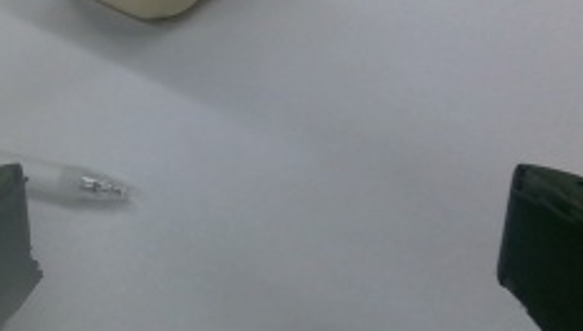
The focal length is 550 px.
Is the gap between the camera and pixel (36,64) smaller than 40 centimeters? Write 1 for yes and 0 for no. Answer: 1
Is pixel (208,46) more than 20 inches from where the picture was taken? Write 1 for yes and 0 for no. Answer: 0
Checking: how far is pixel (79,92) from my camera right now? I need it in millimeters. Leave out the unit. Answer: 216
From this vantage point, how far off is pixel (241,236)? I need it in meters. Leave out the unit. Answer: 0.179
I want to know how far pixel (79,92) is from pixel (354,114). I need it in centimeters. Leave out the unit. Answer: 11.1
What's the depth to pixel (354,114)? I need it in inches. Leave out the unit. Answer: 8.5
